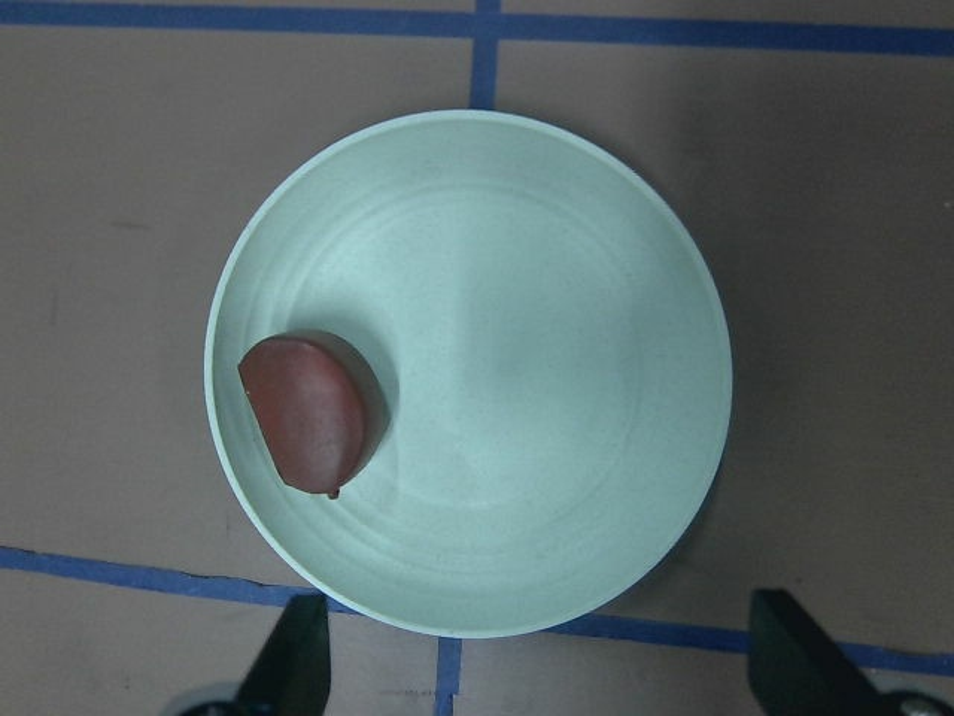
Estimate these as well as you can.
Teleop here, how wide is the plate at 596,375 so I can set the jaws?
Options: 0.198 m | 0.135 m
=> 0.198 m
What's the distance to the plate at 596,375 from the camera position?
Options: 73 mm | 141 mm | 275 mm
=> 275 mm
